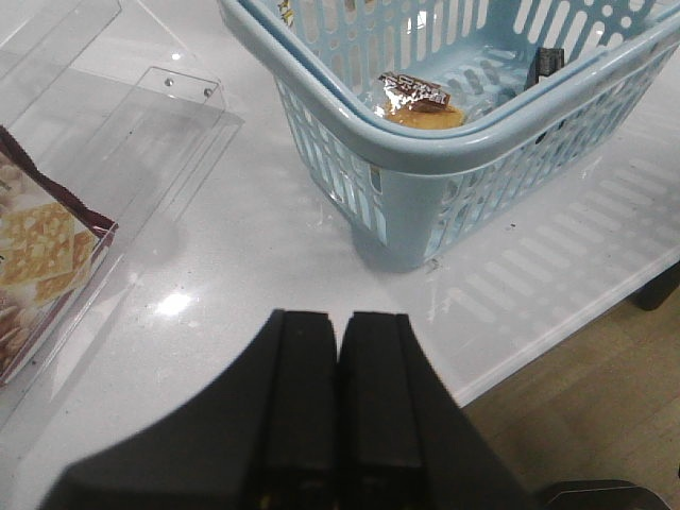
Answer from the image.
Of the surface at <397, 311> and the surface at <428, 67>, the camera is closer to the surface at <397, 311>.
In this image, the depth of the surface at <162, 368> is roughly 15.2 inches.
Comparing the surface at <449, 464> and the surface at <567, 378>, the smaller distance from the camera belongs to the surface at <449, 464>.
